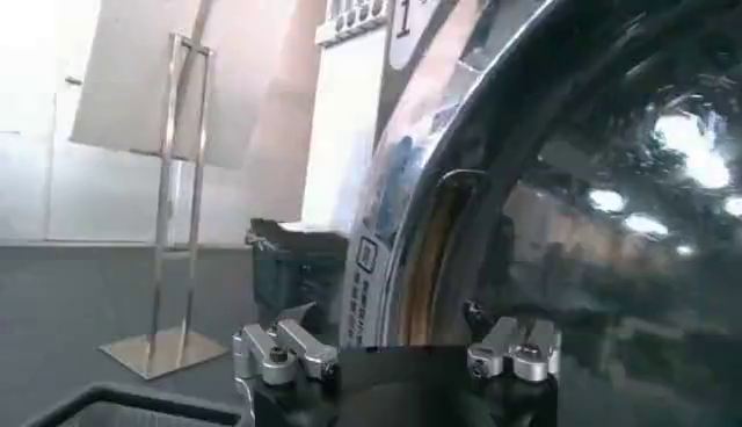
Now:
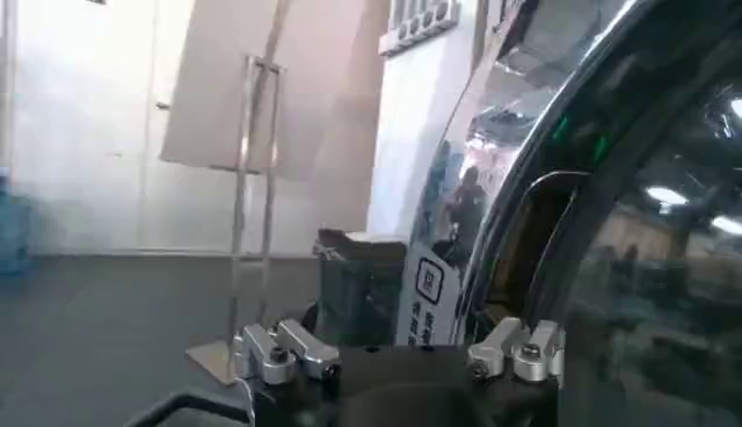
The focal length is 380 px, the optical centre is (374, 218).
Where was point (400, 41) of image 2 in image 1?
[337, 32]
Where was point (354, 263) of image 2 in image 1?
[286, 253]
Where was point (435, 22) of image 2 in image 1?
[371, 17]
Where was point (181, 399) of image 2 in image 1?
[96, 393]
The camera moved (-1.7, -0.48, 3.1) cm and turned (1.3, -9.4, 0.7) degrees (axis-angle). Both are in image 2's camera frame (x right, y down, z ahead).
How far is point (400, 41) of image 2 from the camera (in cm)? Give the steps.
Match in image 1: (337, 32)
Lens distortion: small
With the camera's turn undone = (337, 32) rotated by (-1.3, 9.4, -0.7) degrees = (397, 43)
Shift in x = 397 - 400 = -3 px, too small to triangulate
Depth by eye ≈ 185.4 cm
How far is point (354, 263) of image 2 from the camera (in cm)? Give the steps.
Match in image 1: (286, 253)
Lens distortion: small
With the camera's turn undone = (286, 253) rotated by (-1.3, 9.4, -0.7) degrees = (350, 261)
Shift in x = 350 - 354 = -4 px, too small to triangulate
Depth by eye ≈ 148.3 cm
